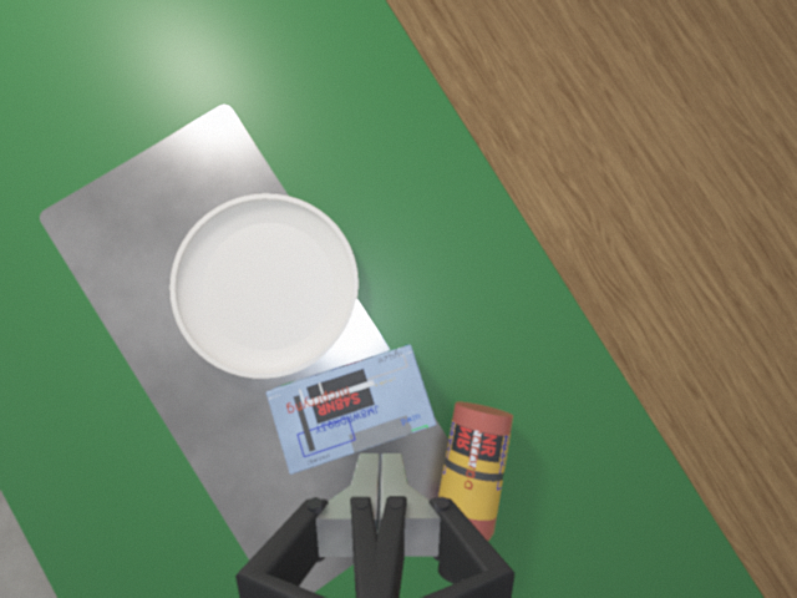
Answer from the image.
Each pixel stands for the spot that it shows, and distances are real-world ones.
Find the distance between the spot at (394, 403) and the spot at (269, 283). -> ~159 millimetres.
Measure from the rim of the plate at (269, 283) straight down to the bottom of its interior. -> ~12 millimetres.
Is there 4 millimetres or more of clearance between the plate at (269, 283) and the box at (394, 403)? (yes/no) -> Yes.
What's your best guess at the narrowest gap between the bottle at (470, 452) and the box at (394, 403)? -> ~16 millimetres.
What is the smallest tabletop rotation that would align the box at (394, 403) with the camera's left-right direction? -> ~18°.
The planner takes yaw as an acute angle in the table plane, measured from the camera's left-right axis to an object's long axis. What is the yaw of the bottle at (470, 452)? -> ~79°.
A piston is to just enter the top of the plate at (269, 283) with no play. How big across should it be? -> ~158 millimetres.
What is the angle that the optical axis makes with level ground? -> ~85°.
